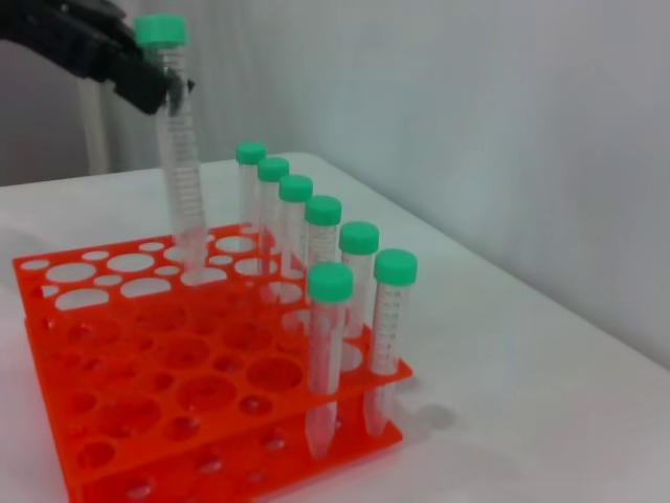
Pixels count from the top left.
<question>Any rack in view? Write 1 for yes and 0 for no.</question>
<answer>1</answer>
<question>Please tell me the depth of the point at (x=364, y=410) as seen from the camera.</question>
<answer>About 37.5 cm.</answer>
